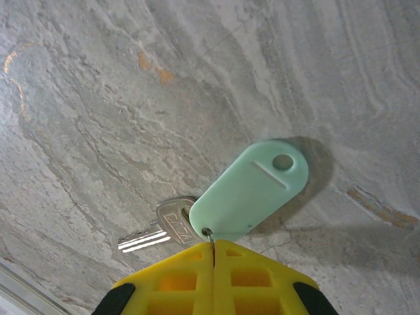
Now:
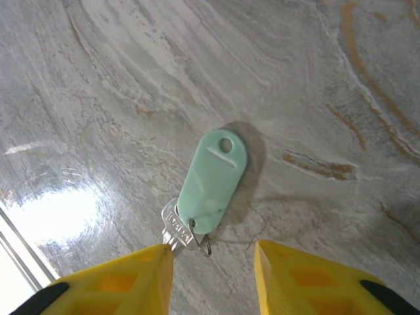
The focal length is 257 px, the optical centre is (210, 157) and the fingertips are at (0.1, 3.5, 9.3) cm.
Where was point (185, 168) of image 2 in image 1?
[206, 164]
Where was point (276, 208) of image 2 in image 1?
[311, 231]
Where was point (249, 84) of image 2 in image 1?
[354, 98]
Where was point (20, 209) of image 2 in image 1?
out of view
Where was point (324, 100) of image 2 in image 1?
out of view
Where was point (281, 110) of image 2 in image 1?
[377, 145]
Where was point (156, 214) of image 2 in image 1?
[143, 200]
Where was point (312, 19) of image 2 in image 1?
out of view
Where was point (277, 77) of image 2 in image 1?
[399, 105]
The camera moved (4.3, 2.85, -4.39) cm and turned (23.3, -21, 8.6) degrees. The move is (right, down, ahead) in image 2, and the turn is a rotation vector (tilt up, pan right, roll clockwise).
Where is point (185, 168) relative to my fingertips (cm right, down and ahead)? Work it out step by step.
In image 1: (206, 164)
Lens distortion: small
Without the rotation = (206, 164) rotated by (-23.3, 21, -8.6) degrees = (320, 274)
Disparity in x = 320 - 185 = 135 px
Pixels from centre = 320 - 210 = 110 px
Depth = (focal length * move right - pixels from centre * move ahead) / disparity = (257 * 4.3 - 110 * (-4.39)) / 135 = (1105.1 - (-482.9)) / 135 = 1588 / 135 = 11.8 cm
Right of the camera = (x - centre x) * depth / focal length = (185 - 210) * 11.8 / 257 = -1.1 cm
Down from the camera = (y - centre y) * depth / focal length = (168 - 157) * 11.8 / 257 = 0.5 cm
Offset = (right, down, depth) - fingertips = (-1.1, 0.5, 11.8) - (0.1, 3.5, 9.3) = (-1.2, -3.0, 2.5) cm
Would the fingertips close on that exact spot? no
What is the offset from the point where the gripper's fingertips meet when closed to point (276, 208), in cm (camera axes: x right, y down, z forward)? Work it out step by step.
In image 1: (311, 231)
Lens distortion: small
Without the rotation = (311, 231) rotated by (-23.3, 21, -8.6) degrees = (530, 382)
Disparity in x = 530 - 276 = 254 px
Pixels from centre = 530 - 210 = 320 px
Depth = (focal length * move right - pixels from centre * move ahead) / disparity = (257 * 4.3 - 320 * (-4.39)) / 254 = (1105.1 - (-1404.8)) / 254 = 2509.9 / 254 = 9.9 cm
Right of the camera = (x - centre x) * depth / focal length = (276 - 210) * 9.9 / 257 = 2.5 cm
Down from the camera = (y - centre y) * depth / focal length = (208 - 157) * 9.9 / 257 = 2.0 cm
Offset = (right, down, depth) - fingertips = (2.5, 2.0, 9.9) - (0.1, 3.5, 9.3) = (2.4, -1.5, 0.6) cm
Would the fingertips close on that exact spot? maybe
